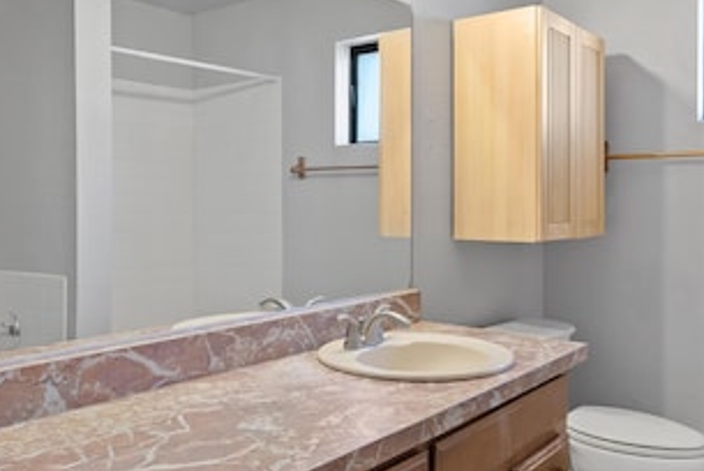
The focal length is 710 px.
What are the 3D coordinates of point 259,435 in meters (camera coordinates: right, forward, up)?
(-0.16, 1.20, -0.33)

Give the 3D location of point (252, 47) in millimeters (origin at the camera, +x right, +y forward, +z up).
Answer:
(-247, 1737, 470)

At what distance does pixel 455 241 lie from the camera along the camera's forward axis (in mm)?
2584

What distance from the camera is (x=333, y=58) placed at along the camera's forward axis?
202 cm

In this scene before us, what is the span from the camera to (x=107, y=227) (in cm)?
144

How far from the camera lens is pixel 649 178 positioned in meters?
2.90

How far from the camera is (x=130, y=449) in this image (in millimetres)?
1118

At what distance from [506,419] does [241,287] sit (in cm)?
69

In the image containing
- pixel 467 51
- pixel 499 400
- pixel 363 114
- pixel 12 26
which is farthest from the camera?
pixel 467 51

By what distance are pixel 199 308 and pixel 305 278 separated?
0.41m

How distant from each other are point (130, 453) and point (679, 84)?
100 inches

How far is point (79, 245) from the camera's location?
1.40m

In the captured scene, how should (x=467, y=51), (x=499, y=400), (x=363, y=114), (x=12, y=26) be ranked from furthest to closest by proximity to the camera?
(x=467, y=51)
(x=363, y=114)
(x=499, y=400)
(x=12, y=26)

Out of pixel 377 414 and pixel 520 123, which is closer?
pixel 377 414

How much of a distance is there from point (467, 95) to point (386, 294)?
0.80 meters

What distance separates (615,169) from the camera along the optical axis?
2.99 m

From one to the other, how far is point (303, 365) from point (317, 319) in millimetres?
242

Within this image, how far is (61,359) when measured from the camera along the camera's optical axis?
1.31m

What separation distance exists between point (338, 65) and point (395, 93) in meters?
0.28

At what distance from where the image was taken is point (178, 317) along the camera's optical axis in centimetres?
157

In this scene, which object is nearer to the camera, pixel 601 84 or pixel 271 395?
pixel 271 395

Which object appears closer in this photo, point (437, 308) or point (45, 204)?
point (45, 204)

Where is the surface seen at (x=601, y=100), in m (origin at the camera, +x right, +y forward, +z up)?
(0.99, 2.81, 0.54)
